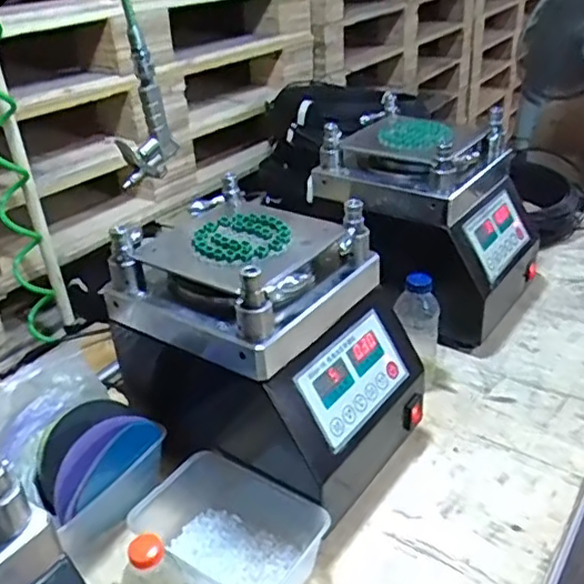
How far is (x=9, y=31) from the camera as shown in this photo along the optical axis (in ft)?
3.677

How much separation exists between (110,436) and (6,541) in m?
0.257

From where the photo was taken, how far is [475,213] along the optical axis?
911 mm

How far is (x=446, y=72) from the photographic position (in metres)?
2.506

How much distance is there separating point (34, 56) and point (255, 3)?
1.877 feet

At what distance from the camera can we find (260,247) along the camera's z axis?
0.690 meters

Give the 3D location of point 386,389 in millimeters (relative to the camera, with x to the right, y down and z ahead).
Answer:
(104, 107, 723)

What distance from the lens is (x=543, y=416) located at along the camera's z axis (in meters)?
0.849

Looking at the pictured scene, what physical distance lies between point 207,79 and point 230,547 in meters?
1.095

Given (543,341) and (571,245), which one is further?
(571,245)

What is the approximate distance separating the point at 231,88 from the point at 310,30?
0.287 meters

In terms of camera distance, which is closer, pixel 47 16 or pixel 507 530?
pixel 507 530

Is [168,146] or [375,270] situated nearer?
[375,270]

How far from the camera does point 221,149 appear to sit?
1709 mm

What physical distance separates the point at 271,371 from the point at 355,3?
1942mm

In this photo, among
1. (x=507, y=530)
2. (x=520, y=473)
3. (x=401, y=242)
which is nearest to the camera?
(x=507, y=530)

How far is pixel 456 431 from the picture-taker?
0.834 metres

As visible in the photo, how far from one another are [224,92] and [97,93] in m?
0.465

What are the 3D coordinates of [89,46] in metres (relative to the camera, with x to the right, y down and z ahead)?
(-0.363, -0.441, 1.172)

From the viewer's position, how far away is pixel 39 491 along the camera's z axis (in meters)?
0.673

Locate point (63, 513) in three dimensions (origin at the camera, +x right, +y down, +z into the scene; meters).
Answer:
(-0.225, 0.218, 0.649)

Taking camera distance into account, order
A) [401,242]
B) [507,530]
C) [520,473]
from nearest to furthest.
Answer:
1. [507,530]
2. [520,473]
3. [401,242]

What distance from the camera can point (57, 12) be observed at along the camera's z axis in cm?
112.7
